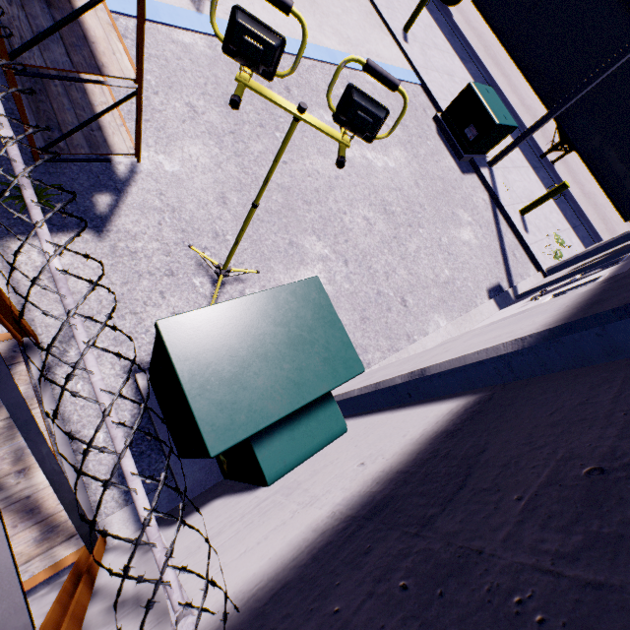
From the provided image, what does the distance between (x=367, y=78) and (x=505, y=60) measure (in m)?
14.0

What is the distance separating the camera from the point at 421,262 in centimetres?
610

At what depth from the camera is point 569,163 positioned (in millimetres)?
14633

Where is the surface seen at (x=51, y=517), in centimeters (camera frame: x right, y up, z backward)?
(-196, -151, -234)

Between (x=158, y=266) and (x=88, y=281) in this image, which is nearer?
(x=88, y=281)

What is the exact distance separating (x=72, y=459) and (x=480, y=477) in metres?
3.08

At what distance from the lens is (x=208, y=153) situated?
15.1 feet

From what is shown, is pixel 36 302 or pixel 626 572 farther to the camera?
pixel 36 302

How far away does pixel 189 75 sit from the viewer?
502 cm

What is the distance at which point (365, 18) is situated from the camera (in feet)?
30.1

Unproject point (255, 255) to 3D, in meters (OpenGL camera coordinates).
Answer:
(-0.82, 0.82, -4.33)

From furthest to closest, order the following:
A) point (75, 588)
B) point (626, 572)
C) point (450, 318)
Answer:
point (450, 318) → point (75, 588) → point (626, 572)

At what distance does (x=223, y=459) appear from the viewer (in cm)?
275

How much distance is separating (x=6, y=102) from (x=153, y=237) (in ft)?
6.94

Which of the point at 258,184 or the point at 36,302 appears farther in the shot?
the point at 258,184

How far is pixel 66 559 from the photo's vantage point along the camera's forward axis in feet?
7.50

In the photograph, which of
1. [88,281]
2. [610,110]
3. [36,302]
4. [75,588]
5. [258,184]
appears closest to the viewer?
[88,281]

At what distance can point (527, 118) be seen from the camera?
14.1 m

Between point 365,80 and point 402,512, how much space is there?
942 cm

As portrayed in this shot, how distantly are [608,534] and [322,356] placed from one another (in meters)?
1.82

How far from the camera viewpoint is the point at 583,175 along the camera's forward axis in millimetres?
15031

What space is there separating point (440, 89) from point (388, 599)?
40.1 feet

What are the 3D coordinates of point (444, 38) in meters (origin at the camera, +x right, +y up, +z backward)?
(4.82, 10.28, -11.73)
